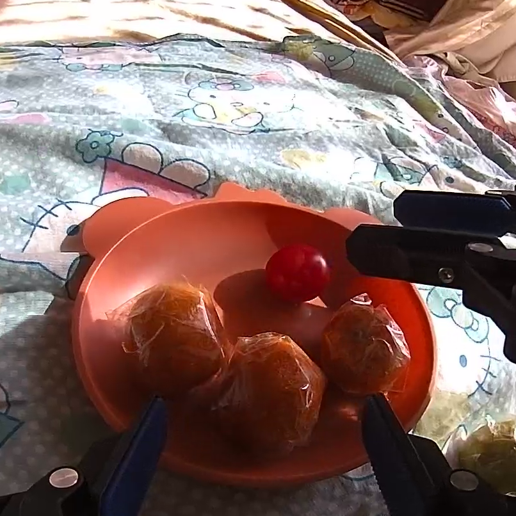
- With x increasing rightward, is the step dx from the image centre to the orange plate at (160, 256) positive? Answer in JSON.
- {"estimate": "no"}
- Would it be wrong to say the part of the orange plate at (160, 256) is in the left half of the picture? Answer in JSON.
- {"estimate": "no"}
